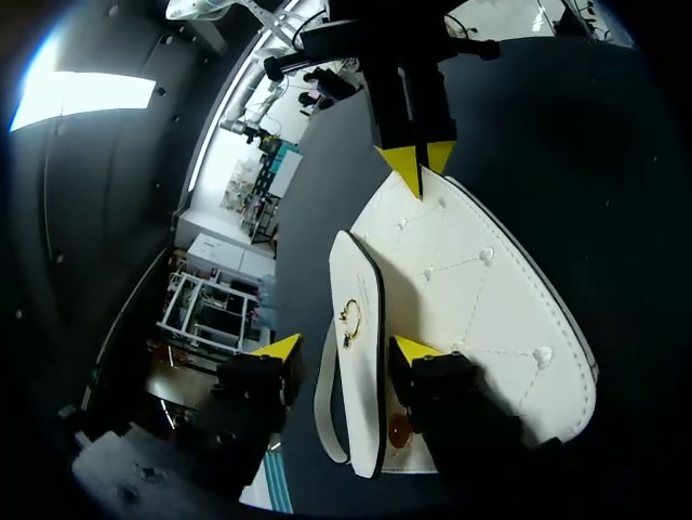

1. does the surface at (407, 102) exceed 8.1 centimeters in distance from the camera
yes
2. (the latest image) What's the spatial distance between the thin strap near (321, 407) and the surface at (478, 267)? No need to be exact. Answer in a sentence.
It comes to 23 centimeters.
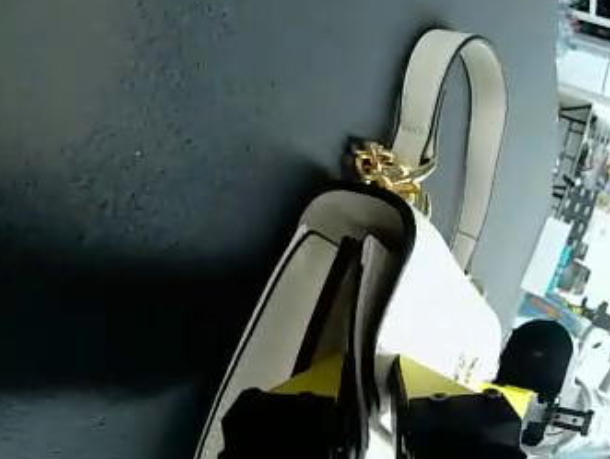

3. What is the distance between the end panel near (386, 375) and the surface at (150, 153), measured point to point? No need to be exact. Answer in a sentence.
They're about 9 centimeters apart.
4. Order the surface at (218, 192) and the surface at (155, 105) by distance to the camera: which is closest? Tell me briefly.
Looks like the surface at (155, 105).
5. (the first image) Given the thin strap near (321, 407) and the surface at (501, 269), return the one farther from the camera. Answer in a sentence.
The thin strap near (321, 407) is the more distant one.
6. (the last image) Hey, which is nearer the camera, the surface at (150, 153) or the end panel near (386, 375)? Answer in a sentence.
The closer one is the surface at (150, 153).
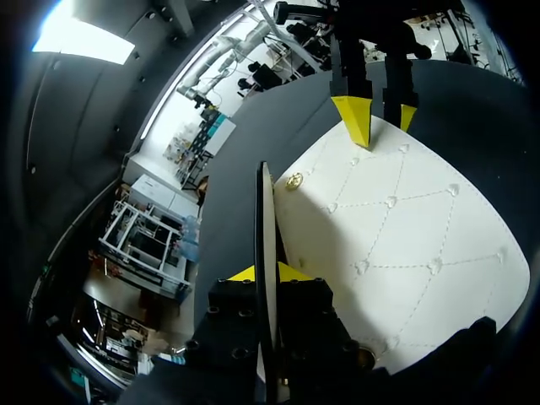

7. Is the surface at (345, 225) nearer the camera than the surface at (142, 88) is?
yes
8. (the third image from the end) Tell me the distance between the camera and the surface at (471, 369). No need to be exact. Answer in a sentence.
Its depth is about 7 centimeters.
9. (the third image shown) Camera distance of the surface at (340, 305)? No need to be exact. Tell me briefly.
8 centimeters or so.
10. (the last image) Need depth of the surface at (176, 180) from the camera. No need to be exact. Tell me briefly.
Looks like 504 centimeters.
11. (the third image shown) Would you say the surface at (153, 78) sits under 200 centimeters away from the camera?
no
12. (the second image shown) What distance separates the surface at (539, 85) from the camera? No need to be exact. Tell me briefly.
Roughly 35 centimeters.
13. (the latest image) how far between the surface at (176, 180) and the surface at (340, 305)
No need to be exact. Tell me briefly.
roughly 581 centimeters
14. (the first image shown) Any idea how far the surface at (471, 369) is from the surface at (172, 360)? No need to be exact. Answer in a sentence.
It's about 409 centimeters.
